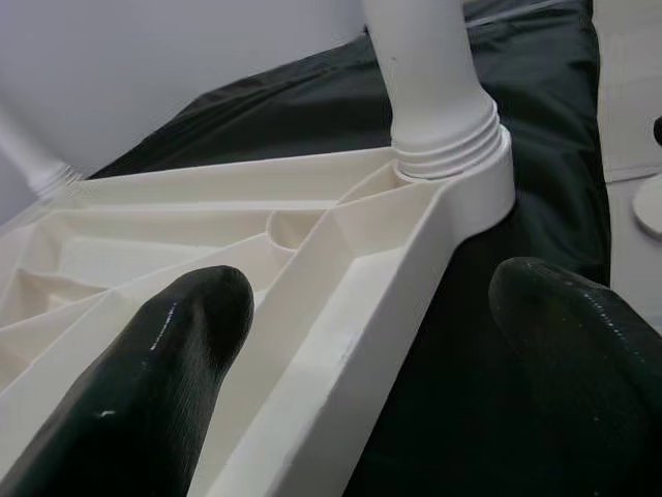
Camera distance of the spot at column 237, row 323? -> 3.8 inches
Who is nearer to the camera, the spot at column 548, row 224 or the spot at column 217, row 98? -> The spot at column 548, row 224
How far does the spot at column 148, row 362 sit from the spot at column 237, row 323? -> 1.4 inches
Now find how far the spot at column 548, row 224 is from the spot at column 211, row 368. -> 7.3 inches
